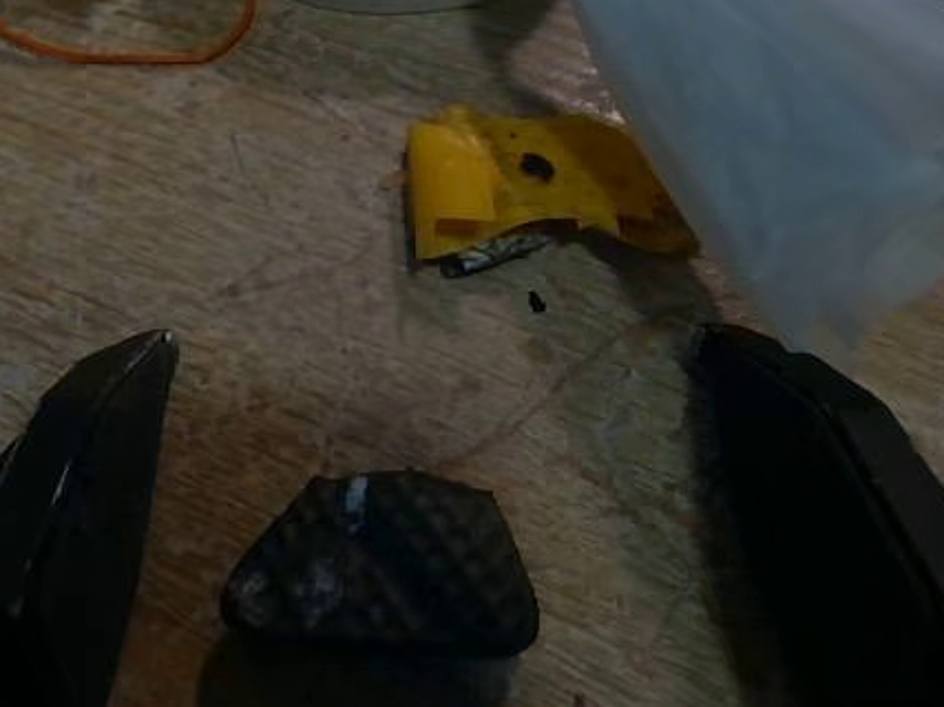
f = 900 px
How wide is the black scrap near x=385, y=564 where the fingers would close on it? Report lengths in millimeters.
18
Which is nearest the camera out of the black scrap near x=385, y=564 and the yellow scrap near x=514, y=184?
black scrap
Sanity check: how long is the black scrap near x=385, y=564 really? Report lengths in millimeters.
29
